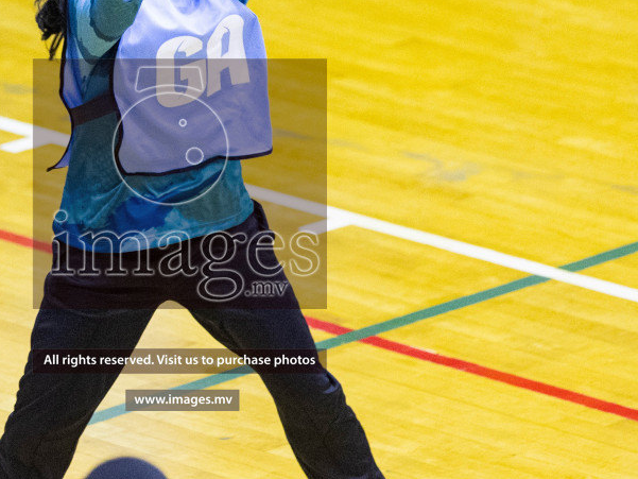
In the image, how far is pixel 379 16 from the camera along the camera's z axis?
70.2 feet

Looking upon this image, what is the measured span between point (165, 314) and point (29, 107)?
3441mm

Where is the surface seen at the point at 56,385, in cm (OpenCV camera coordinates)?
(-57, 32, 1070)

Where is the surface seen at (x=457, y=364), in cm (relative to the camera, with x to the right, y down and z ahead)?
(42, 38, 1502)

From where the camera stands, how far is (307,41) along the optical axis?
815 inches

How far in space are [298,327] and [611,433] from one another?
337 centimetres

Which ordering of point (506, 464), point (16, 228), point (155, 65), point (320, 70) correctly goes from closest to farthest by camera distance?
1. point (155, 65)
2. point (506, 464)
3. point (16, 228)
4. point (320, 70)

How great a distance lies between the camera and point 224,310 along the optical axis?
1073 cm

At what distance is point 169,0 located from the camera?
1047 cm

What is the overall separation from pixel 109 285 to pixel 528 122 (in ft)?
28.2

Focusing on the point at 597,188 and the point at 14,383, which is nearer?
the point at 14,383

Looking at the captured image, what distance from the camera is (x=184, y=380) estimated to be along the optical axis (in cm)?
1498

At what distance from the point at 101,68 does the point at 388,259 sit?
6279 mm

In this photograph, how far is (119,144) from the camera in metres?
10.5

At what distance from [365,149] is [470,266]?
205 cm

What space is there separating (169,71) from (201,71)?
0.36 feet

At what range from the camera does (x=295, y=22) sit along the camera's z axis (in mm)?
21083

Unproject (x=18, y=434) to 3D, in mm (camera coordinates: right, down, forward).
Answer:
(-663, 431, 10830)

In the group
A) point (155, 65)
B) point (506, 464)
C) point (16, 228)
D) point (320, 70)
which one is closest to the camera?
point (155, 65)

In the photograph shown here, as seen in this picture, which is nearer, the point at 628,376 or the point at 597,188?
the point at 628,376

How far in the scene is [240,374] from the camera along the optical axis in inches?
592

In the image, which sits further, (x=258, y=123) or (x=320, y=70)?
(x=320, y=70)

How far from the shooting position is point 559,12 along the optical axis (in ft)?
70.8
